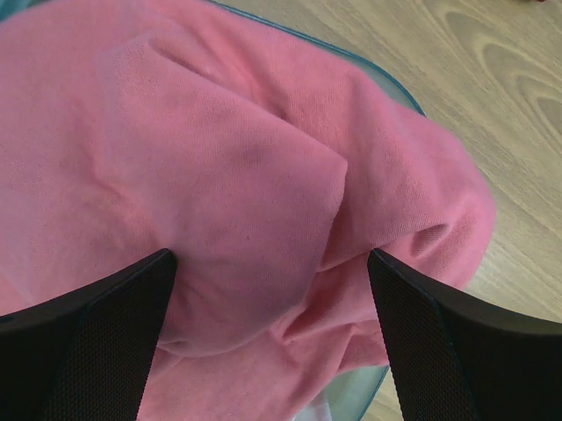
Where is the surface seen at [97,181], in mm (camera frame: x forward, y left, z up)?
(155, 84, 15)

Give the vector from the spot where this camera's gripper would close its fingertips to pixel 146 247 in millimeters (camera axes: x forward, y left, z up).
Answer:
(3, 55, 4)

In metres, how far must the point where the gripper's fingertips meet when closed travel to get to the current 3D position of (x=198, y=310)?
0.040

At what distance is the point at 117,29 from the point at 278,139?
0.313ft

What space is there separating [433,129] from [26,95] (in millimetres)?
196

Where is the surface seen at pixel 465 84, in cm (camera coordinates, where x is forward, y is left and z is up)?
(24.5, -13.1, 9.4)

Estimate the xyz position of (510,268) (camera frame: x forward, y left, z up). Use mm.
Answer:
(273, -182, -43)

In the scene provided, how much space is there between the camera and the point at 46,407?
0.235 ft

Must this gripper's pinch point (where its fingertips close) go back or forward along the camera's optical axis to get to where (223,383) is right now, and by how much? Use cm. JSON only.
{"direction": "forward", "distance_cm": 3.2}

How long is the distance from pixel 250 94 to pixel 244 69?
0.013 meters

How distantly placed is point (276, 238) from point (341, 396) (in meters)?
0.206

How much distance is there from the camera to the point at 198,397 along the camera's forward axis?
0.180 meters

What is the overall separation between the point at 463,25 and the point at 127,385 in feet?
0.938

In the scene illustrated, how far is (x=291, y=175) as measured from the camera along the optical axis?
144mm

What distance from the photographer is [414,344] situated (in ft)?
0.320

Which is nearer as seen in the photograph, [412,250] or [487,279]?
[412,250]

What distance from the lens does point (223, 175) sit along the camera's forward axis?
0.472 feet

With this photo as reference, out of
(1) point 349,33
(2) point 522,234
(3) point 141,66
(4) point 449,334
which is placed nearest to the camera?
(4) point 449,334

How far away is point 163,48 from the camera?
150 mm

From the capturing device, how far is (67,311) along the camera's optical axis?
8.1 cm

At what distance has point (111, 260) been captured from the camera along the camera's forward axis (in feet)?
0.497

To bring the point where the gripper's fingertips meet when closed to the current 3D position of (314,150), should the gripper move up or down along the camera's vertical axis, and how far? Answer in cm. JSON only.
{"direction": "up", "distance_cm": 4.6}

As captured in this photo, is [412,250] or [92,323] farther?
[412,250]

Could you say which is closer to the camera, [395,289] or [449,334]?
[449,334]

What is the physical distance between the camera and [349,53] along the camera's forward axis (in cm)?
23.6

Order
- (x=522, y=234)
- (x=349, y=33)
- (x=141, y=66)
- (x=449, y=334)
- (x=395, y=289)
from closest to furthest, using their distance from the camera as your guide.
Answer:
1. (x=449, y=334)
2. (x=395, y=289)
3. (x=141, y=66)
4. (x=349, y=33)
5. (x=522, y=234)

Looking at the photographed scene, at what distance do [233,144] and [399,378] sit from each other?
10.7 cm
